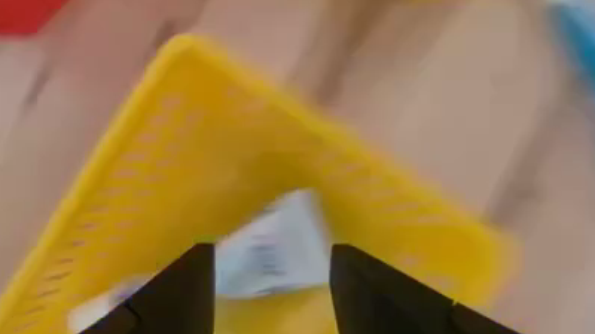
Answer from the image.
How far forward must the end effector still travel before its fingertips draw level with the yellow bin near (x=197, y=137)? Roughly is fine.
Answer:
Approximately 8 cm.
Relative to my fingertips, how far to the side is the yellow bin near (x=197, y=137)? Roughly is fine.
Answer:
2 cm to the left.
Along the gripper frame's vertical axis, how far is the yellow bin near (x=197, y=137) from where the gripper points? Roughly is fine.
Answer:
1 cm up.
